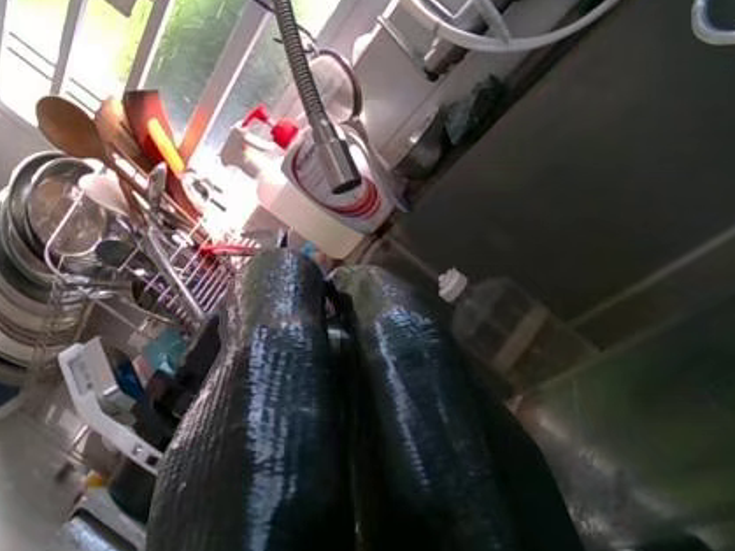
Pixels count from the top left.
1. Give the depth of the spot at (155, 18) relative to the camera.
0.815 m or so.
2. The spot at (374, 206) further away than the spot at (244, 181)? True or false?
false
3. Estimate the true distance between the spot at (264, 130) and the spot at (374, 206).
Approximately 0.161 m.
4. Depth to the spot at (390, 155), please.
About 0.760 m from the camera.
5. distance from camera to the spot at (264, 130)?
About 0.800 m.
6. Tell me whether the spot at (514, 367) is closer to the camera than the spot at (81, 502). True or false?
false
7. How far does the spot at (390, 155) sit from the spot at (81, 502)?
Looks like 0.518 m.
